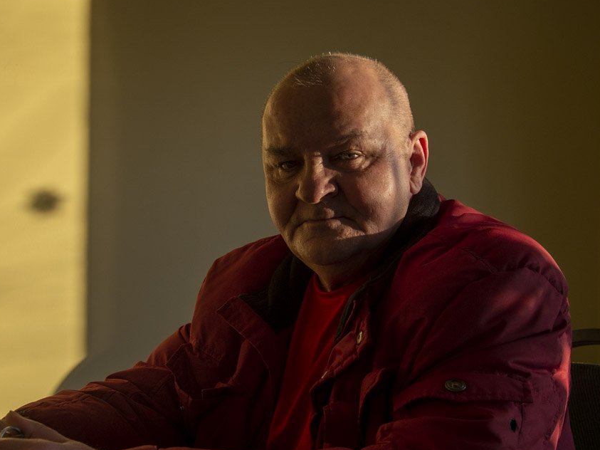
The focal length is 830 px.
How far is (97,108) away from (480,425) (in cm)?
212

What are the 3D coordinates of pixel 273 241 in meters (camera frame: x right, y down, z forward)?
(-0.05, 0.03, 1.60)

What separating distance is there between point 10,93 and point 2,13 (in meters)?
0.25

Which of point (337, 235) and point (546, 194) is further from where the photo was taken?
point (546, 194)

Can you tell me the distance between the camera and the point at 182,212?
2.88 m

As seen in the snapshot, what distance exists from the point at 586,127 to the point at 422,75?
853 mm

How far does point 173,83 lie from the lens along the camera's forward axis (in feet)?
9.39

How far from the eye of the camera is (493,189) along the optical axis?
352 centimetres

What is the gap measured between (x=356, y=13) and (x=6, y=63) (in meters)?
1.34

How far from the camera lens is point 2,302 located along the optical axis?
257cm

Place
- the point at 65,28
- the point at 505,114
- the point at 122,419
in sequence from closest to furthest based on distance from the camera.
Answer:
the point at 122,419, the point at 65,28, the point at 505,114

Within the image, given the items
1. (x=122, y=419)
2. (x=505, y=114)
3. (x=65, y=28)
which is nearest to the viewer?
(x=122, y=419)

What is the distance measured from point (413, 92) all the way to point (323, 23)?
0.47 m

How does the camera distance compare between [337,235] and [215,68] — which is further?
[215,68]

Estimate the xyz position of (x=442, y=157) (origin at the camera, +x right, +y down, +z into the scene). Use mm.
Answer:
(573, -270, 3396)

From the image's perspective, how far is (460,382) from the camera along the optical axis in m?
0.93

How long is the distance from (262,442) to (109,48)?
1.82m

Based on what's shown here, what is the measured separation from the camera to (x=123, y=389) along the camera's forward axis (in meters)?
1.36

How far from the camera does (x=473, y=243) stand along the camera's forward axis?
1110 millimetres

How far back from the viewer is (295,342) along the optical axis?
1.39 meters

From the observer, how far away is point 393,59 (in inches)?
131

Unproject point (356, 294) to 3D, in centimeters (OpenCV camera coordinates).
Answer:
(8, 10, 117)

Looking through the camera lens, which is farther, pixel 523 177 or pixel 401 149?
pixel 523 177
